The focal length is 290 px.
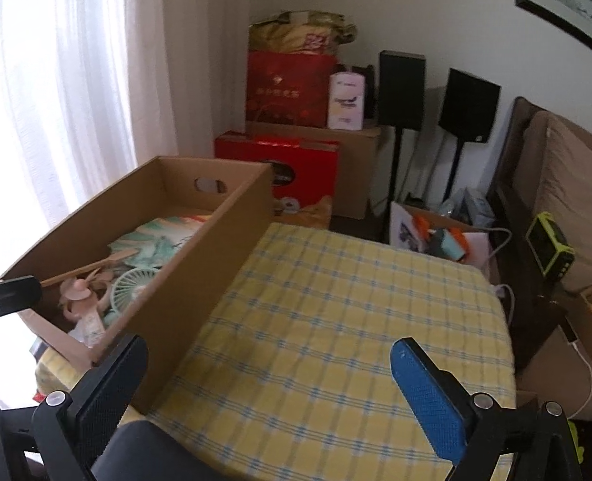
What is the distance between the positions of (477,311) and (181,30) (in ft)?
2.273

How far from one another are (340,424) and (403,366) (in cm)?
20.8

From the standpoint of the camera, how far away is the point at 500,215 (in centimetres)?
84.8

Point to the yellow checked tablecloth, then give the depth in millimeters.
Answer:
[349, 316], 364 millimeters

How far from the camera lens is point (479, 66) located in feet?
2.546

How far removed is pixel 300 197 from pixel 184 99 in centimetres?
39.5

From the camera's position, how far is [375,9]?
77.8cm

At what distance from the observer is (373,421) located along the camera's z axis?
0.825 feet

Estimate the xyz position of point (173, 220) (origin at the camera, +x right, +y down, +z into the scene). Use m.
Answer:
(-0.225, -0.039, 0.510)

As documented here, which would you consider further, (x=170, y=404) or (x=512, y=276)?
(x=512, y=276)

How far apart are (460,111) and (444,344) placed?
79.5 centimetres

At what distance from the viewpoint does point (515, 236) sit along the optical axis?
2.185ft

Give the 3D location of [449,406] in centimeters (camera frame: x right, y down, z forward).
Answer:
(4.4, 4.6, 6.4)

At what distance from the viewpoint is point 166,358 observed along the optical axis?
0.861 ft

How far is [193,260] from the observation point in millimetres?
290

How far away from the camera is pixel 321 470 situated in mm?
208

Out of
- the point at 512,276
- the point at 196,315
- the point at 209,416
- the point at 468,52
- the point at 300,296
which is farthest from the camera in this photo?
the point at 468,52

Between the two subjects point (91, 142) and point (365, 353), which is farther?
point (91, 142)
